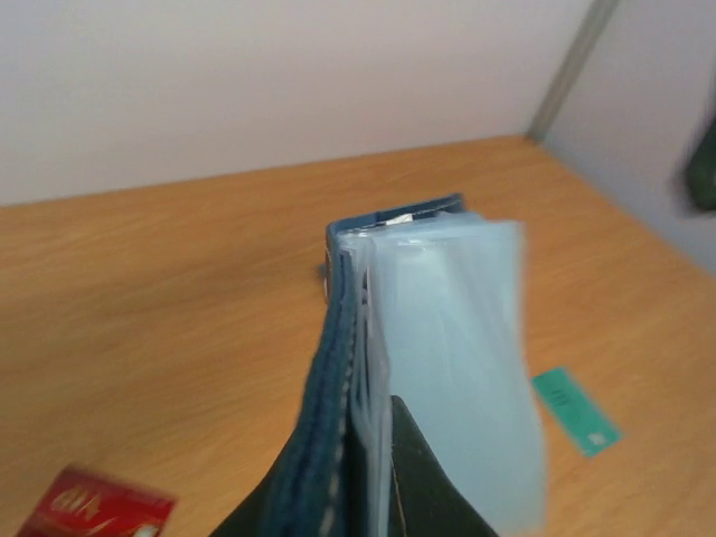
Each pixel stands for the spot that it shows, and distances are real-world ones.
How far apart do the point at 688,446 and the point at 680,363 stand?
11.3 centimetres

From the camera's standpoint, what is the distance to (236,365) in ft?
1.295

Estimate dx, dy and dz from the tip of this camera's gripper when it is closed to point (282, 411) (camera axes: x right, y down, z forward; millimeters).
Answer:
(-62, 90, 277)

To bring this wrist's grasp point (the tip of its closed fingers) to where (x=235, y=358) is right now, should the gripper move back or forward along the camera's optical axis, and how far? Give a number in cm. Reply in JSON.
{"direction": "forward", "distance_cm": 30.4}

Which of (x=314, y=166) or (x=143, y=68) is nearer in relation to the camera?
(x=143, y=68)

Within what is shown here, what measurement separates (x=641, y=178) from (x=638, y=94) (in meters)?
0.135

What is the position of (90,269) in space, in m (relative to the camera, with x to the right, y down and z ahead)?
(-0.267, 0.004, 0.439)

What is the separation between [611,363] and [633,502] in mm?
151

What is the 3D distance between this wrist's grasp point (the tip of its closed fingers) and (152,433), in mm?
306

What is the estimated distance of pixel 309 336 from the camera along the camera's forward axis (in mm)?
431

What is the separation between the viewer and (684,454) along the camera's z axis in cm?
41.5

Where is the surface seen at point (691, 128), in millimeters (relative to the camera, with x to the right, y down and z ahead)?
(507, -206, 652)

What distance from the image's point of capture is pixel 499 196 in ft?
2.231

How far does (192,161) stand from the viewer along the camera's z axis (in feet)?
1.820

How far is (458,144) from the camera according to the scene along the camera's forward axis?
77.7 centimetres

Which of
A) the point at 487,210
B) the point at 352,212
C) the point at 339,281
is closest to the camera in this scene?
the point at 339,281

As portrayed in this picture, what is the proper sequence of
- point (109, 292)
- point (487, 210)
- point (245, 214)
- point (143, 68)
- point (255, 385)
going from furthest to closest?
point (487, 210) > point (245, 214) > point (143, 68) > point (109, 292) > point (255, 385)

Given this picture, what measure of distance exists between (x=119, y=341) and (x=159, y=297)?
59mm

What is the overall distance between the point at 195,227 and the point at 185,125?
124mm

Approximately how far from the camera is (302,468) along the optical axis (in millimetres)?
62

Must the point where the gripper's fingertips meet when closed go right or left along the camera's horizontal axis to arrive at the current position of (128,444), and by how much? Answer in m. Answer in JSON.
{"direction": "left", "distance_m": 0.173}

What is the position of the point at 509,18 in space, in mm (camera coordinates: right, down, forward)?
(234, -372, 655)

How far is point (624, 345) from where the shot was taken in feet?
1.652

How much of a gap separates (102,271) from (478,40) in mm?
600

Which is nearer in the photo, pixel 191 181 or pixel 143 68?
pixel 143 68

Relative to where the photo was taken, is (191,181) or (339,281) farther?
(191,181)

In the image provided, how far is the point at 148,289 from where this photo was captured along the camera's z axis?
0.434 metres
